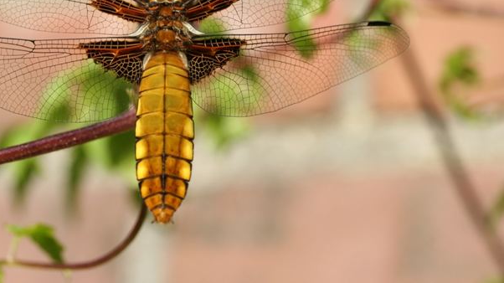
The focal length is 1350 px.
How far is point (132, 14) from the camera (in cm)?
19.6
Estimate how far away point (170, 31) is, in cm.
19.1
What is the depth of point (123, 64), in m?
0.19
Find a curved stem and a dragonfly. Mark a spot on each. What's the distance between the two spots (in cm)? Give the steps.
Curved stem: at (90, 261), depth ~ 20.5 cm
Dragonfly: at (153, 41), depth ~ 19.1 cm
Offset across the image ~ 3.5 cm
Depth offset = 20.5 - 19.1 = 1.4 cm
Distance = sqrt(offset across the image**2 + depth offset**2) = sqrt(3.5**2 + 1.4**2) = 3.8 cm
